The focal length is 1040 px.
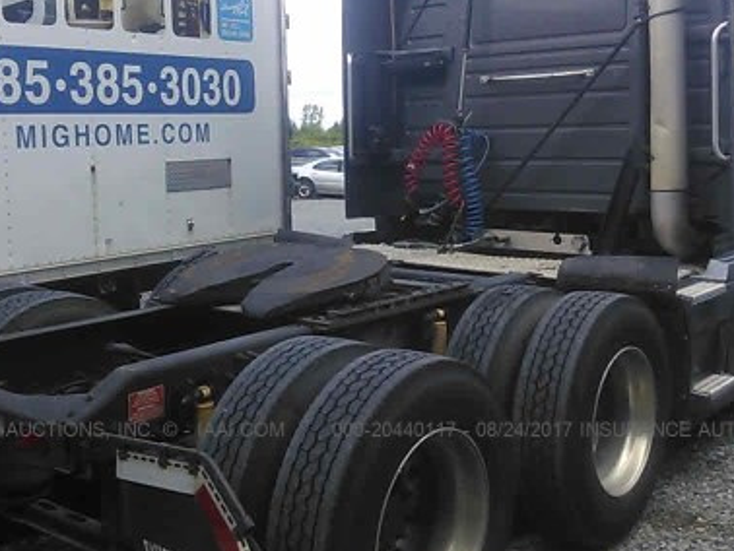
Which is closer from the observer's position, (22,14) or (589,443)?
(589,443)

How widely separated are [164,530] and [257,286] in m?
1.47

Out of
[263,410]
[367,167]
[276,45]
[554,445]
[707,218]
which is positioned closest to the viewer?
[263,410]

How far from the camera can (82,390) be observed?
3.96m

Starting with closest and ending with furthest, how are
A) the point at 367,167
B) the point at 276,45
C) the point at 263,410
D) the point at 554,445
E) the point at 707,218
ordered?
the point at 263,410
the point at 554,445
the point at 707,218
the point at 367,167
the point at 276,45

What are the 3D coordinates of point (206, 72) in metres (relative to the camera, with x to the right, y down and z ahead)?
(-1.07, -1.35, 6.79)

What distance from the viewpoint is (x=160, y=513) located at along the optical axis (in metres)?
2.80

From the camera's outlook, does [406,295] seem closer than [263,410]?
No

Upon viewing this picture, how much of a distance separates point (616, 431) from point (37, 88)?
11.8ft

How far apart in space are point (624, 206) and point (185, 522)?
3.31m

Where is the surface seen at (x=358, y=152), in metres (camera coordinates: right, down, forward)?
(-0.05, -0.75, 6.22)

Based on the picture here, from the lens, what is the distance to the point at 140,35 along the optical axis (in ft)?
20.6

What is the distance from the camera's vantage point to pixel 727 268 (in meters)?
5.14

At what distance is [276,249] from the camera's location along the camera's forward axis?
15.0 ft

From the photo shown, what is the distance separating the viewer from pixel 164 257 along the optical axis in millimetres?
6623

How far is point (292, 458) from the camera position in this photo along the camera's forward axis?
2.95 m

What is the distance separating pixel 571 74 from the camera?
5556mm

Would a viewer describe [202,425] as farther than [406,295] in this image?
No

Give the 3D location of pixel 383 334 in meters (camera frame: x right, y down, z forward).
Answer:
(0.06, 0.24, 4.21)

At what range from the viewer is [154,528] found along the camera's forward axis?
9.23 feet

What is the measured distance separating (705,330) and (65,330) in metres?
2.94

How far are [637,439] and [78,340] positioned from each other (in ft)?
7.84

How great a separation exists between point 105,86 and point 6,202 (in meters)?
0.97
